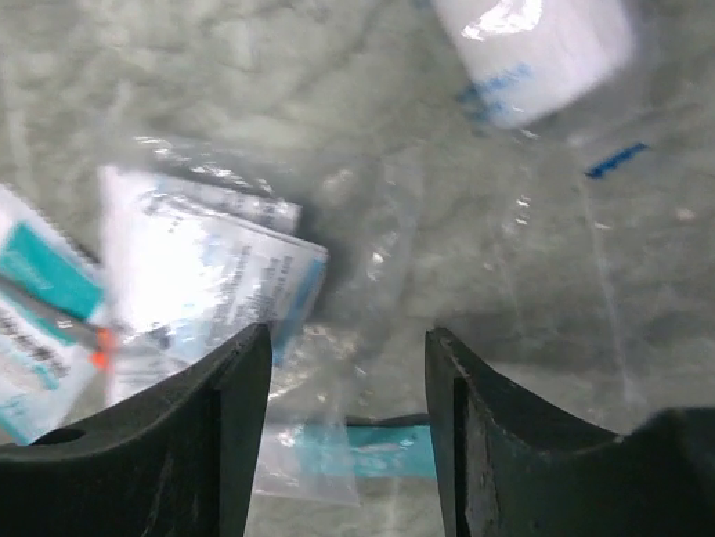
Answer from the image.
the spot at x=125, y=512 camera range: 0.063 metres.
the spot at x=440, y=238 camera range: 0.139 metres.
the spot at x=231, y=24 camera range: 0.131 metres.
